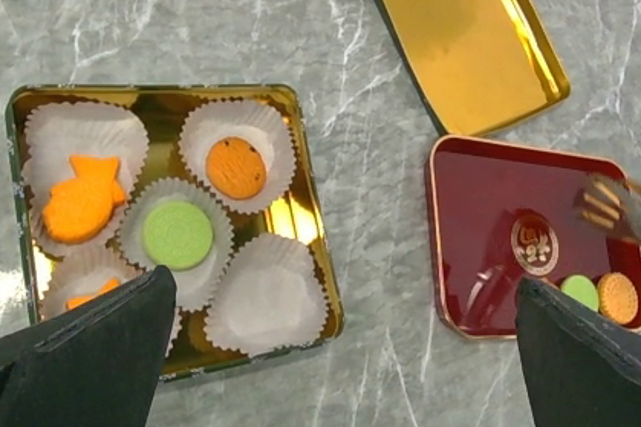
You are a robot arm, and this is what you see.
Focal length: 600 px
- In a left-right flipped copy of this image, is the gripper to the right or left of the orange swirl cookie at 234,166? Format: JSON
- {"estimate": "left"}
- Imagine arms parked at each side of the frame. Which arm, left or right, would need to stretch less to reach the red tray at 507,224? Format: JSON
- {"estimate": "right"}
